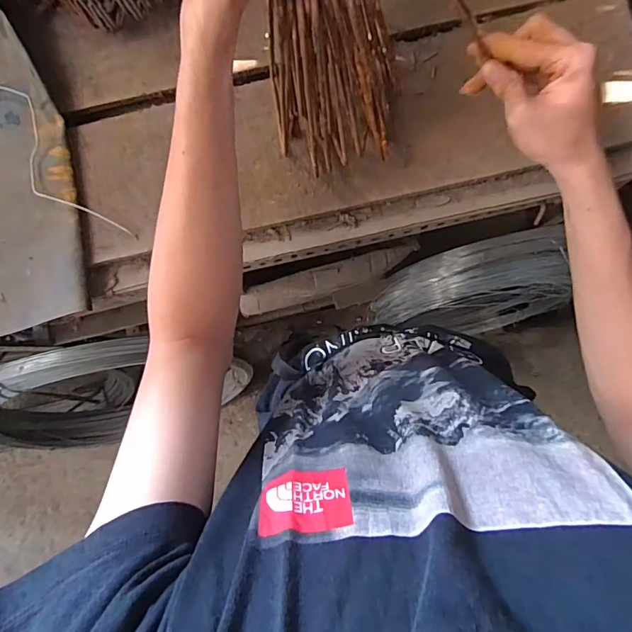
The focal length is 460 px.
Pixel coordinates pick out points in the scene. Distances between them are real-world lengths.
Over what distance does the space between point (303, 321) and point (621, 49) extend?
1.117 m

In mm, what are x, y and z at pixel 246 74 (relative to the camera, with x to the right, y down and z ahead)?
(-80, -279, 531)

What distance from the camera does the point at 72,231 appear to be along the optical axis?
1.644 feet

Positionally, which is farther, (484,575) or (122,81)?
(122,81)

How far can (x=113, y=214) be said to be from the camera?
509 mm

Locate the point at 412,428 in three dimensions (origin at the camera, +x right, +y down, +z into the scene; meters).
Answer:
(0.065, 0.076, 0.312)

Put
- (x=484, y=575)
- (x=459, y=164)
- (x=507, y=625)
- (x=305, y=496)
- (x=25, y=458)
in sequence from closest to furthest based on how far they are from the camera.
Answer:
(x=507, y=625)
(x=484, y=575)
(x=305, y=496)
(x=459, y=164)
(x=25, y=458)

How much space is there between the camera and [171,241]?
0.331m

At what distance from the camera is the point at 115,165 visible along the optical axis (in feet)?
1.695

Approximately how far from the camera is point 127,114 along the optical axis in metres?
0.523

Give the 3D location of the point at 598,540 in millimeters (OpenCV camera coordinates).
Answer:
(135, 107, 221)

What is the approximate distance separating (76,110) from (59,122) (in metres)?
0.024

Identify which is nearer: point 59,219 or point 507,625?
point 507,625

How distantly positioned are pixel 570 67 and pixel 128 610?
1.403ft

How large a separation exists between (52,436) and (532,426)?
131.9cm

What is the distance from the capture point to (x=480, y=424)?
0.313 metres

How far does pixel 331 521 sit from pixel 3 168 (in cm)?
53.7

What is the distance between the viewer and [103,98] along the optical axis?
21.03 inches

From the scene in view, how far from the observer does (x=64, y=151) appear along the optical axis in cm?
51.3

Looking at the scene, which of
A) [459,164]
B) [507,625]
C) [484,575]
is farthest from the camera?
[459,164]

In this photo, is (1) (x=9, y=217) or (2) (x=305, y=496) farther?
(1) (x=9, y=217)

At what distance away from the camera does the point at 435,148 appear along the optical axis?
19.45 inches

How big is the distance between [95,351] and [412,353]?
0.741 m
